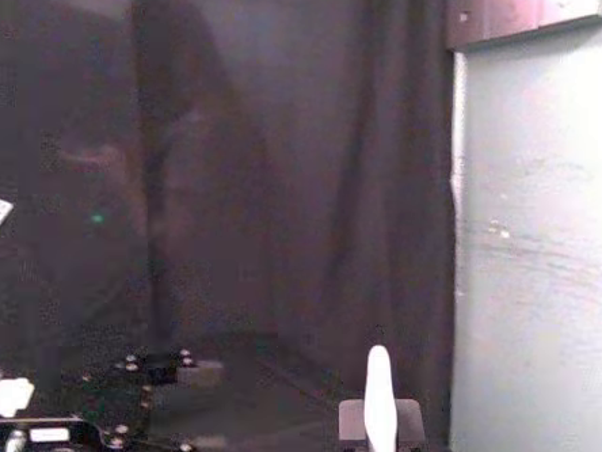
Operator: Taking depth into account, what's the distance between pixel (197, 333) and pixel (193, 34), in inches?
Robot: 18.3 inches
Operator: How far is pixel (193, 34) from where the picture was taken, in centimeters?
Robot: 79.4 centimeters
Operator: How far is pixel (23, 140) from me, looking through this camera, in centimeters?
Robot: 74.5 centimeters
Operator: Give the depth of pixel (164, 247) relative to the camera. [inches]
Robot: 33.2 inches
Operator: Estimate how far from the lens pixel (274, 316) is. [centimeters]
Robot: 91.5 centimeters
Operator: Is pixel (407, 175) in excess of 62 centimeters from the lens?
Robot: yes
